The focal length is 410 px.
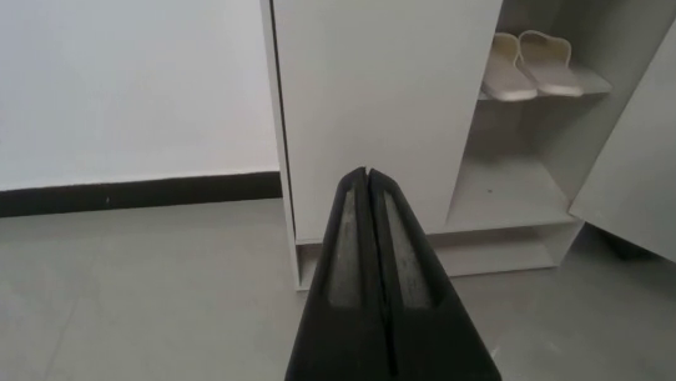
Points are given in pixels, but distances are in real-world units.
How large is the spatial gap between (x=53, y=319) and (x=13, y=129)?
36.9cm

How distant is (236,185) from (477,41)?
60.1 centimetres

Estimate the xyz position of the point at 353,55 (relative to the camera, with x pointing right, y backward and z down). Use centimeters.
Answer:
(1.7, -46.2, -15.1)

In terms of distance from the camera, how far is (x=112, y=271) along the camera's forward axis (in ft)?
2.625

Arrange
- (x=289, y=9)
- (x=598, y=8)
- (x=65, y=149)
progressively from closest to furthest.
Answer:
(x=289, y=9), (x=598, y=8), (x=65, y=149)

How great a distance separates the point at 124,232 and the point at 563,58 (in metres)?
0.894

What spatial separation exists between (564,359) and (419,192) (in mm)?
393

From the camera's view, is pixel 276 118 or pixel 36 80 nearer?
pixel 276 118

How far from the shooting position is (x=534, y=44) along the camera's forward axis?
0.670 metres

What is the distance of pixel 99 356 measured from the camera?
27.03 inches

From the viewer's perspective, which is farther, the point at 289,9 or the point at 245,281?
the point at 245,281

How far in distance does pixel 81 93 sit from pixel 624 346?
107.2 cm

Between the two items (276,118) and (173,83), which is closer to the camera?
(276,118)

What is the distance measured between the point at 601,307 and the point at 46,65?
1.095m

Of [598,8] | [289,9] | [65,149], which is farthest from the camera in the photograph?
[65,149]

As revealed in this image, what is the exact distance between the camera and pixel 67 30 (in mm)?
678

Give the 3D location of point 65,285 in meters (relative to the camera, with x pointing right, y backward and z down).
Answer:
(-0.529, -0.779, 0.184)

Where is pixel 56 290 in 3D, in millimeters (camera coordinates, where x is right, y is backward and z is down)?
(-543, -773, 192)

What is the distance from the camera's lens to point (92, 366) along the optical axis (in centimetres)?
67.7

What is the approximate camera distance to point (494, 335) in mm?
714

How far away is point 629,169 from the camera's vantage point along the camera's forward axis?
2.047 ft

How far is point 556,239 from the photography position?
2.581 feet

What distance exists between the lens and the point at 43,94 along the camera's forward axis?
74.0 cm
